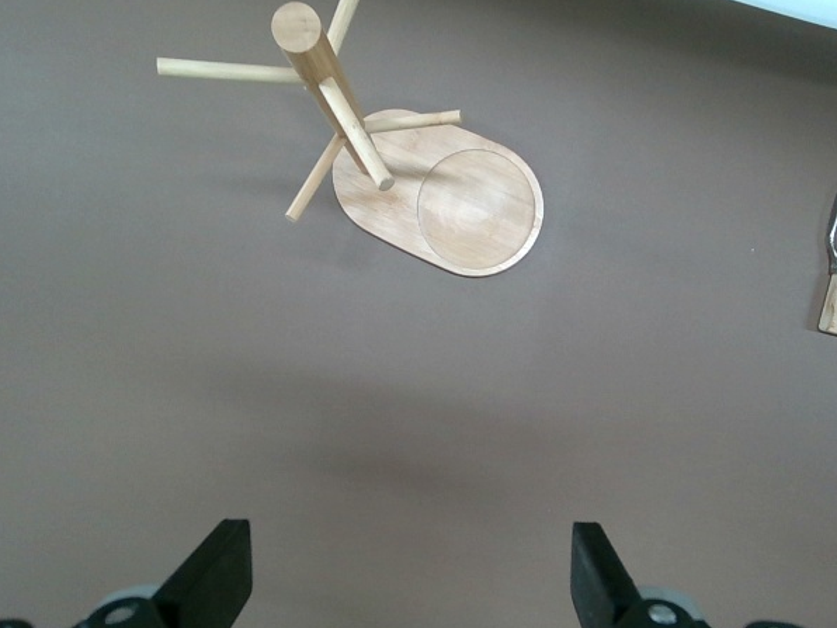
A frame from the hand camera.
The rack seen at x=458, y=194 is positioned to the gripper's right.
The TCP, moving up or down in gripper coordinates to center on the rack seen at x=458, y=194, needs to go 6 inches up.
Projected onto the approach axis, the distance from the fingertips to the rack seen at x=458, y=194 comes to 16 inches.
